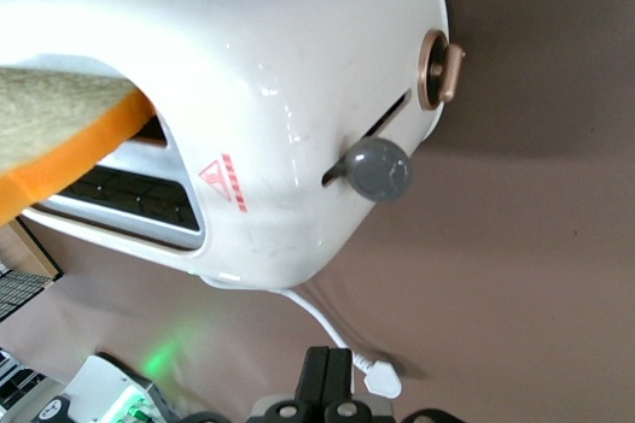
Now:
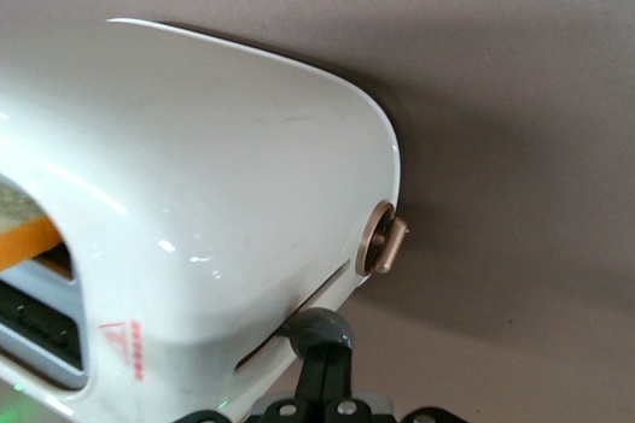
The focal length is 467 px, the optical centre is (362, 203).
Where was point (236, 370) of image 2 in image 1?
[323, 184]
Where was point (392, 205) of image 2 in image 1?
[443, 32]
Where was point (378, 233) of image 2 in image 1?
[434, 63]
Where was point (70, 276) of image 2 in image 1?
[166, 142]
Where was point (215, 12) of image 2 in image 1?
out of view
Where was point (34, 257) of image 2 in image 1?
[132, 137]
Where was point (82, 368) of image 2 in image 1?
[198, 226]
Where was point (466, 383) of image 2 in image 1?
[557, 207]
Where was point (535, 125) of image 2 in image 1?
out of view
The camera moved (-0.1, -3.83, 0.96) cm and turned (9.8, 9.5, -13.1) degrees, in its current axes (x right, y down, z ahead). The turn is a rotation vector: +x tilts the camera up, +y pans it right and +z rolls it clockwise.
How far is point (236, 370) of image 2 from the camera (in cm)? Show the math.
Match in image 1: (323, 184)
Lens distortion: small
With the camera's turn undone = (323, 184) rotated by (-9.8, -9.5, 13.1) degrees = (239, 247)
Shift in y = 247 − 370 = -123 px
Pixels from centre = 247 − 203 = 44 px
Depth = (focal length × move down − pixels from centre × move ahead) ÷ shift = (467 × (-3.83) − 44 × 0.96) ÷ (-123) = (-1788.61 − 42.24) ÷ (-123) = -1830.85 ÷ (-123) = 14.9 cm
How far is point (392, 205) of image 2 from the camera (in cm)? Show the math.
Match in image 1: (443, 32)
Lens distortion: small
With the camera's turn undone = (443, 32) rotated by (-9.8, -9.5, 13.1) degrees = (389, 132)
Shift in y = 132 − 205 = -73 px
Pixels from centre = 132 − 203 = -71 px
Depth = (focal length × move down − pixels from centre × move ahead) ÷ shift = (467 × (-3.83) − (-71) × 0.96) ÷ (-73) = (-1788.61 − (-68.16)) ÷ (-73) = -1720.45 ÷ (-73) = 23.6 cm
